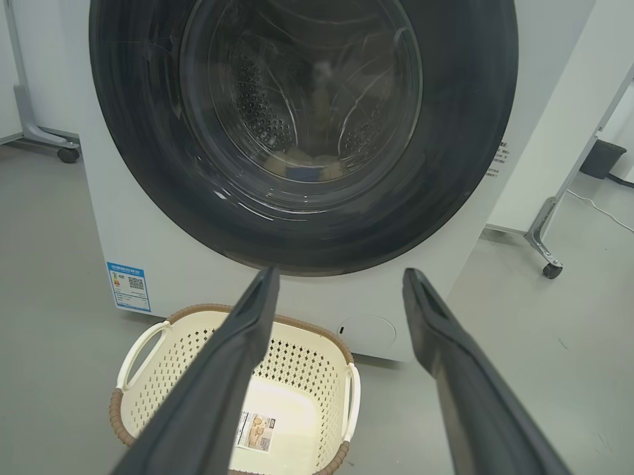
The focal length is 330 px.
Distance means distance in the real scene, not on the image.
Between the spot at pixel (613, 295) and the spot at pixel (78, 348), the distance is 150.4 centimetres.
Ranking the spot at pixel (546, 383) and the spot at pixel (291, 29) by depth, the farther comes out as the spot at pixel (546, 383).
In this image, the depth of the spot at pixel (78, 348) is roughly 57.3 centimetres.
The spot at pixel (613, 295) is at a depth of 103.0 centimetres.
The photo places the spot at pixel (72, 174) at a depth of 105.5 centimetres.
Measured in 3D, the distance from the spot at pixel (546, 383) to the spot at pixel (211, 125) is 83.0 centimetres.
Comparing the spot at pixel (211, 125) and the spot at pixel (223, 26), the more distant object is the spot at pixel (211, 125).
